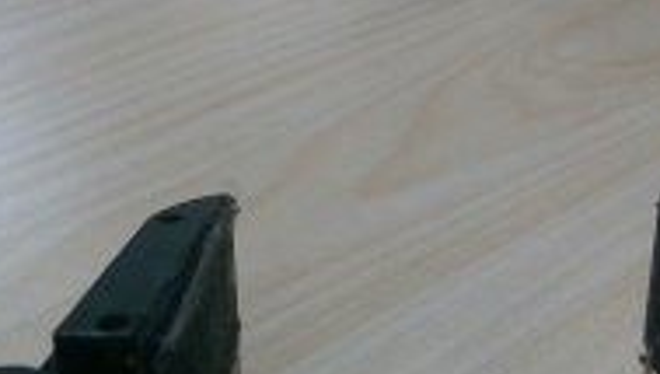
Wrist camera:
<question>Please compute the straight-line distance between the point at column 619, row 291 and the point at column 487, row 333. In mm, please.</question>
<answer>32 mm.</answer>
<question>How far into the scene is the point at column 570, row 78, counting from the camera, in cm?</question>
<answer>21.9 cm.</answer>
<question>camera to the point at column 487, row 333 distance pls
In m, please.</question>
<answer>0.150 m.</answer>
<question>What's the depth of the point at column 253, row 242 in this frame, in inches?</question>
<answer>6.6 in.</answer>
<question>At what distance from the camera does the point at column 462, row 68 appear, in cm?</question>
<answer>22.2 cm.</answer>
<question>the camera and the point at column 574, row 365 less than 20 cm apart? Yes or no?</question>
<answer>Yes.</answer>
